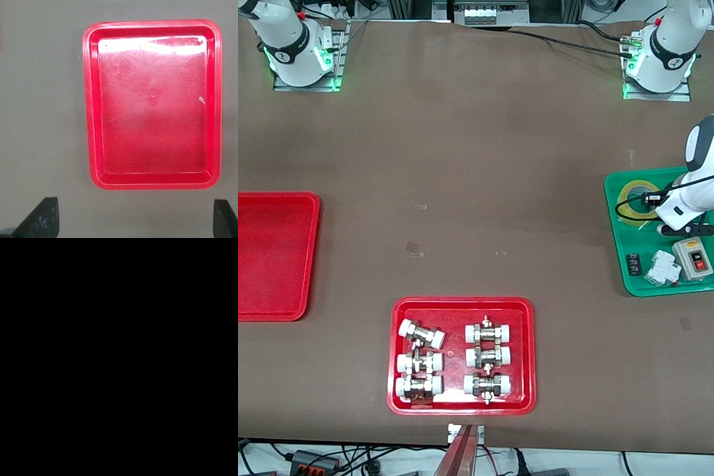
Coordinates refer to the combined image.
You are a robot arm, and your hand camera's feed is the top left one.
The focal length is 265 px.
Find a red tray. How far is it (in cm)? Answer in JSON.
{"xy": [155, 108], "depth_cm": 54.4}
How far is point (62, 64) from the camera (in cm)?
54.0
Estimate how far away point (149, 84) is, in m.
0.537
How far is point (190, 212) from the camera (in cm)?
57.4
